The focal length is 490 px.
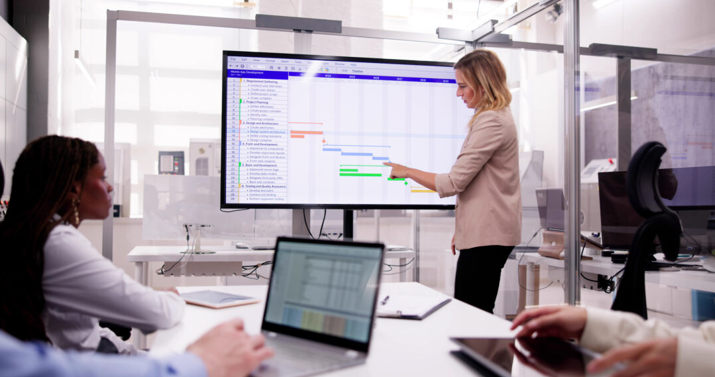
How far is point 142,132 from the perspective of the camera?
4972 millimetres

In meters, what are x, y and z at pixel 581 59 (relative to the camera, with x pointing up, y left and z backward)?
(0.64, -1.11, -2.46)

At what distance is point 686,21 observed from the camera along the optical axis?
2.09m

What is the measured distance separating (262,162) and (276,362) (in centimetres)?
191

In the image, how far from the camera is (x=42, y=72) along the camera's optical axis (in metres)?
4.69

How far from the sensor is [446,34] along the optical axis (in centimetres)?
322

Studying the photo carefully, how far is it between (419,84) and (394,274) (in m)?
1.66

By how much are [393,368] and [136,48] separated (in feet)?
12.4

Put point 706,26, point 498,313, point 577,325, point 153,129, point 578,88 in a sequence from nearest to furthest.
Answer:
point 577,325 → point 706,26 → point 578,88 → point 498,313 → point 153,129

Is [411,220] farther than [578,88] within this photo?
Yes

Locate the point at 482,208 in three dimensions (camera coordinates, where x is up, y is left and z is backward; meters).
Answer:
(-0.08, -0.52, -2.08)

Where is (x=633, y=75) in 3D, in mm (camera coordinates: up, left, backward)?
(529, -1288, -2311)

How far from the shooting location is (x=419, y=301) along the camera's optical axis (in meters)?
1.44

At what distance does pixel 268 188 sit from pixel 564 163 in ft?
5.07

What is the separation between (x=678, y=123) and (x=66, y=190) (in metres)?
2.28

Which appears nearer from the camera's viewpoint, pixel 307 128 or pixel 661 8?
pixel 661 8

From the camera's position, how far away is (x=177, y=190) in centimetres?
292

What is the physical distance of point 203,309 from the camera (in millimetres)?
1382

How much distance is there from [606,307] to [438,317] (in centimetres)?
142

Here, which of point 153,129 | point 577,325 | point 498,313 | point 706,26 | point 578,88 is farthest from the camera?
point 153,129

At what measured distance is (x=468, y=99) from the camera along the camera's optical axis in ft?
7.49

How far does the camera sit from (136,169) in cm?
508

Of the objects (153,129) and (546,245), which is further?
(153,129)
